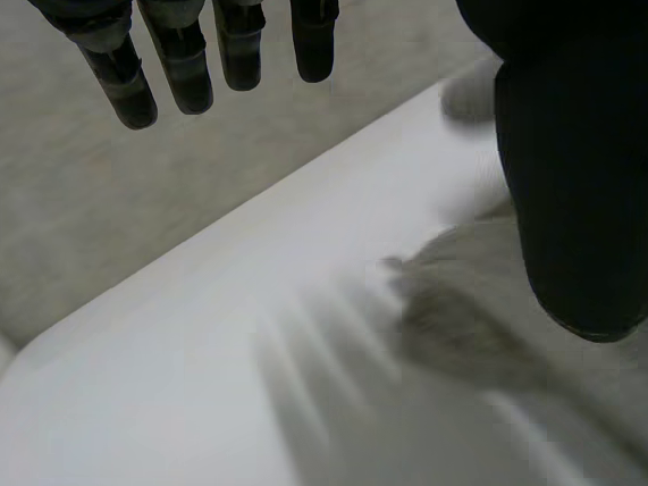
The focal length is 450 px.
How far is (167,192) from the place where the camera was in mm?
657

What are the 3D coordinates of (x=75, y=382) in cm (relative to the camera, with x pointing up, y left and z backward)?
(-14.8, 26.5, -47.4)

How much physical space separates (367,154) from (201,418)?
0.415 metres

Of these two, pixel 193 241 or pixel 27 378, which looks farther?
pixel 193 241

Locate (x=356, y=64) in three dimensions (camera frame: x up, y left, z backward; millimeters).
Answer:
(275, -51, -685)

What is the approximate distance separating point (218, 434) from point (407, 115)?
0.528 meters

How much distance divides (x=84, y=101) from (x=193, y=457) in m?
0.493

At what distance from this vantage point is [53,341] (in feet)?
1.962

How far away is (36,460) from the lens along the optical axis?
1.279ft

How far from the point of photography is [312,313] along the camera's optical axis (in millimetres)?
389

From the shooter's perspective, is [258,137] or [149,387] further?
[258,137]

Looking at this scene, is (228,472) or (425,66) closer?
(228,472)

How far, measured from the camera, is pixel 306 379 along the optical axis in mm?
322

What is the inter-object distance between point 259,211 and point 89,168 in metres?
0.242

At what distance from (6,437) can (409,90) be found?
69.3cm

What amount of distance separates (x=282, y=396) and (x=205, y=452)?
65mm

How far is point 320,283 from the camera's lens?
424 mm

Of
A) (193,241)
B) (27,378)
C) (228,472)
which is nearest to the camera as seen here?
(228,472)

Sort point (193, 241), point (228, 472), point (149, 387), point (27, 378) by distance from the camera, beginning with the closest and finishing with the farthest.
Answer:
point (228, 472), point (149, 387), point (27, 378), point (193, 241)

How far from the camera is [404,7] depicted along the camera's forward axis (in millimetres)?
682

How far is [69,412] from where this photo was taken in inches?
16.95

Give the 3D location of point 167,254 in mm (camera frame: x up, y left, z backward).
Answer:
(-18, 231, -661)

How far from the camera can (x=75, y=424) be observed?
41.1cm
